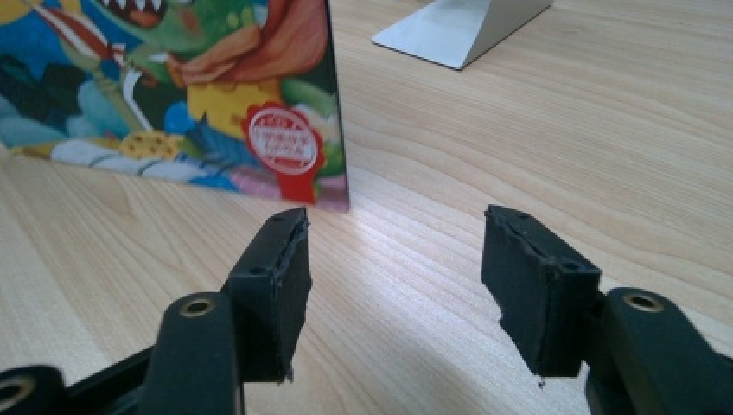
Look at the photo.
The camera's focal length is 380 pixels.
### Please report the distance between the lens and the red seal at (284, 142). Roughly is fine. Say it as you would aloud.
sixteen centimetres

### How far should the jaws open to grab the red seal at (284, 142)? Roughly is fine. Say it as you would aloud.
four centimetres

